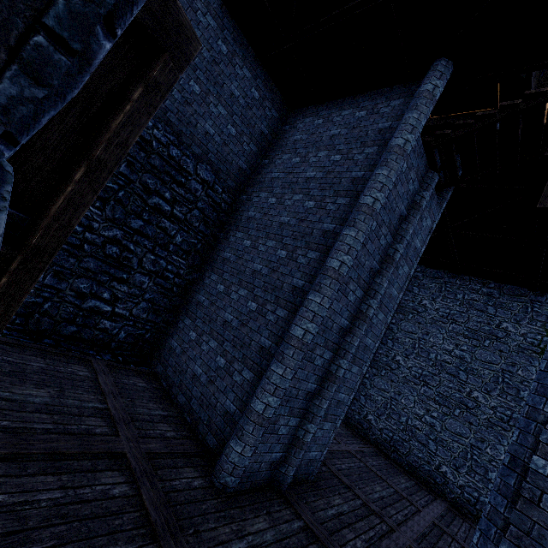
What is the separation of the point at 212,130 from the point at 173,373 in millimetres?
7134

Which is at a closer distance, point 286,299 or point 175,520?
point 175,520

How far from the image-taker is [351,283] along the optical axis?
568 cm

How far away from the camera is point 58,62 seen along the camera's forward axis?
737mm

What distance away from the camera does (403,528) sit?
684 cm

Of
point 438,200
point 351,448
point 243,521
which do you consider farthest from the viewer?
point 351,448

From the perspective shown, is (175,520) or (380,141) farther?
(380,141)

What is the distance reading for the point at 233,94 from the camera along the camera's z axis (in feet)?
27.7

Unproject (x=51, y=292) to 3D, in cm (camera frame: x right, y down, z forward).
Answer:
(-500, 41, 616)

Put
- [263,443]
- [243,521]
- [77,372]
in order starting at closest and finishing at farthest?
[243,521] < [263,443] < [77,372]

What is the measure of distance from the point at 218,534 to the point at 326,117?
9940 millimetres

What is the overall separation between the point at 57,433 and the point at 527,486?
6.53m

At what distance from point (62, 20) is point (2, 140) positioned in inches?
14.0

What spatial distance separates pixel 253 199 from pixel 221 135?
7.16 feet

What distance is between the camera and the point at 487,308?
13.3m

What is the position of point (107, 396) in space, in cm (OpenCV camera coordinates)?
(-330, 242, 543)

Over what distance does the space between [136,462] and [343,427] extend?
38.9 feet

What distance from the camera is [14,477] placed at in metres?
3.09

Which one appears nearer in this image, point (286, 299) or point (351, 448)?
point (286, 299)

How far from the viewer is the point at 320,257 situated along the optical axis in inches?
241

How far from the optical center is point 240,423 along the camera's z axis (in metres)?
5.03

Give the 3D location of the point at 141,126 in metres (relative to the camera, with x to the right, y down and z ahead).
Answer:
(-0.66, -0.74, 1.37)

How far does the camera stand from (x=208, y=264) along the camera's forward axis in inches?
343
